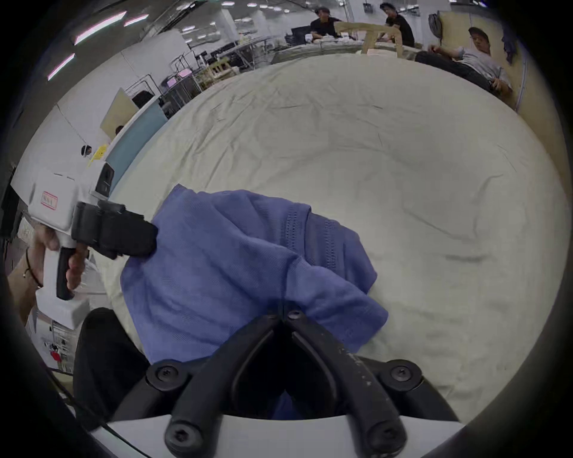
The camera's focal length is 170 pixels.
- distance camera to the spot at x=229, y=126: 28cm
- the spot at x=322, y=261 depth (from camera): 11cm
- camera-nearest of the spot at x=332, y=110 and the spot at x=178, y=103: The spot at x=332, y=110
- camera range to the spot at x=365, y=268: 11cm
